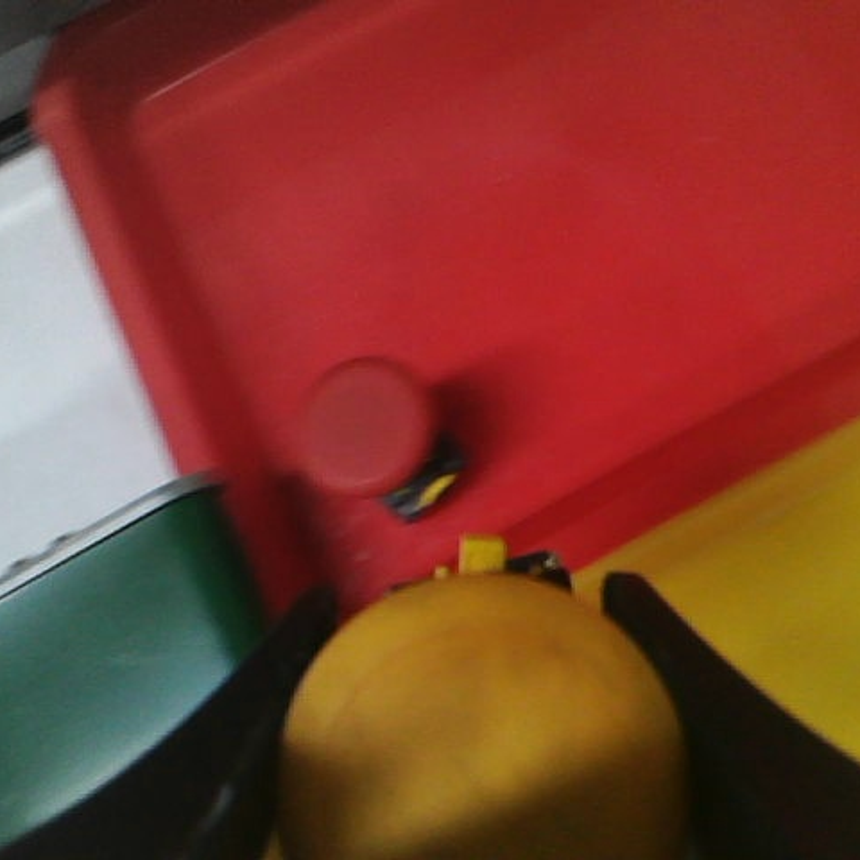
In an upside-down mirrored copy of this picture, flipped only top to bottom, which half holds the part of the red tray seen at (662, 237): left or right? right
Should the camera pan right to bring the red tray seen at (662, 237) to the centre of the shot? yes
